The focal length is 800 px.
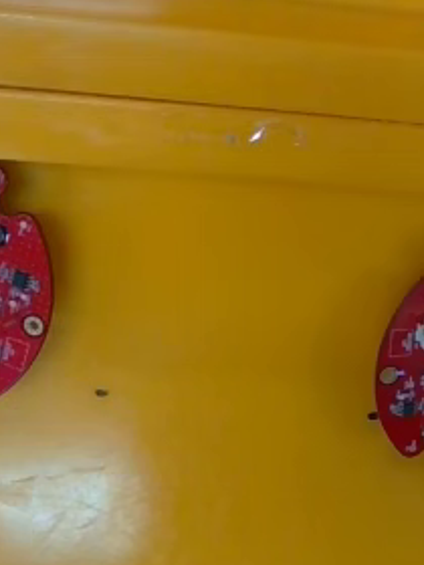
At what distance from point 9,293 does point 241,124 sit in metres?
0.10

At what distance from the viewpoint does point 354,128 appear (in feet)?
0.56

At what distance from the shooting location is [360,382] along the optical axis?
269 mm

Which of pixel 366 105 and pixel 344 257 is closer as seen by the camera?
pixel 366 105

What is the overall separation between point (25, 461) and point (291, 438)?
0.09m

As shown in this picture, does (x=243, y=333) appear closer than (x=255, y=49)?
No

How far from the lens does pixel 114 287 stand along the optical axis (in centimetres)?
25.4

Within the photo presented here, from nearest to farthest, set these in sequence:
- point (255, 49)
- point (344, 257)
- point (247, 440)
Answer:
1. point (255, 49)
2. point (344, 257)
3. point (247, 440)

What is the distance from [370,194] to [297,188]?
0.02 meters

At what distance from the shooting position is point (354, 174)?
0.17 meters

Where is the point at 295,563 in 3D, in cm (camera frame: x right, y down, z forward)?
(3.2, 10.8, 29.8)

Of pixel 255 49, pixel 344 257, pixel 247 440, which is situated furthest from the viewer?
pixel 247 440

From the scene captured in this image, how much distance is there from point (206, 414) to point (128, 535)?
60 millimetres

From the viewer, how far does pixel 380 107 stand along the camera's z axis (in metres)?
0.17

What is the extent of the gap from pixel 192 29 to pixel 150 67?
0.01 m

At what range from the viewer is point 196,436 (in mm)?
276

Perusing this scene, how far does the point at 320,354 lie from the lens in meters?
0.26

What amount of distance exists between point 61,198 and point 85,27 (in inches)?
3.36

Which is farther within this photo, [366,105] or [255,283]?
[255,283]

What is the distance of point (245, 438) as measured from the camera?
27.7 cm

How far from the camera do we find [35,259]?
0.764 ft

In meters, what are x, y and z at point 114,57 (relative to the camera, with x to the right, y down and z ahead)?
(-0.020, -0.046, 0.166)

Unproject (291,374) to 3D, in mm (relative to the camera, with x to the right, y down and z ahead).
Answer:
(27, 31, 267)
